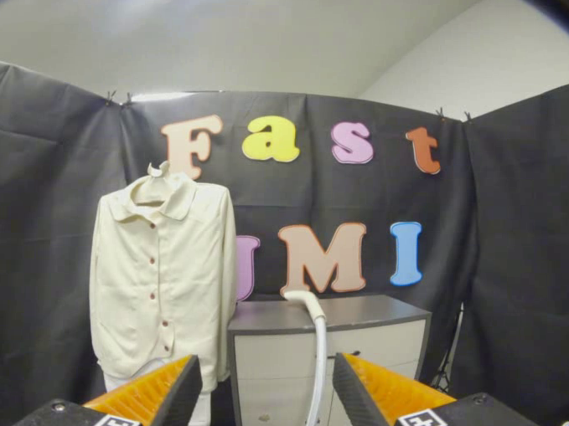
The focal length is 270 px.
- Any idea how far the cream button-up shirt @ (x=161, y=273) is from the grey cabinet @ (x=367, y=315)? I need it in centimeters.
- 55.5 cm
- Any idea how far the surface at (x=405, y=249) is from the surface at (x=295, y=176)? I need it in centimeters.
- 58.3 cm
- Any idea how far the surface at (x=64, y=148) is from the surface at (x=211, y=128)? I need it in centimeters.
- 62.2 cm
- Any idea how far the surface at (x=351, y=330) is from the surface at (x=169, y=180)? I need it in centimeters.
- 66.2 cm
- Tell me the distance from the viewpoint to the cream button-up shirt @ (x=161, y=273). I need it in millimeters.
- 630 mm
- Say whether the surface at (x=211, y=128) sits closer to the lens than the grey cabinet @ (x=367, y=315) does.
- No
